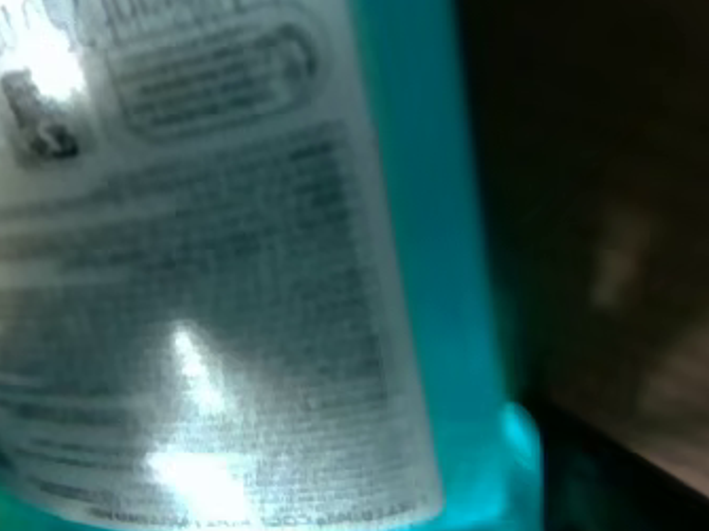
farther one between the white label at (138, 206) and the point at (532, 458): The point at (532, 458).
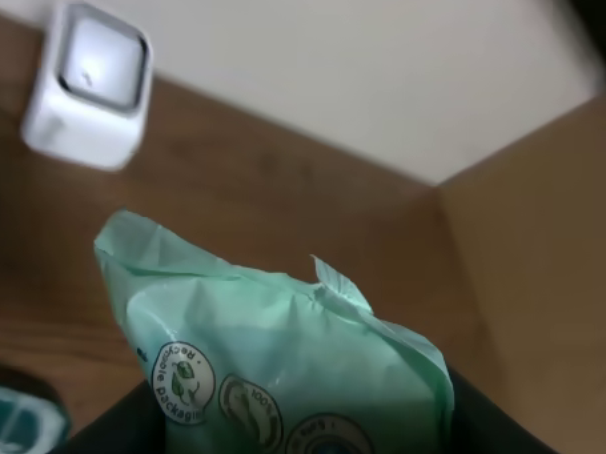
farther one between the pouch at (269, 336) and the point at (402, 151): The point at (402, 151).
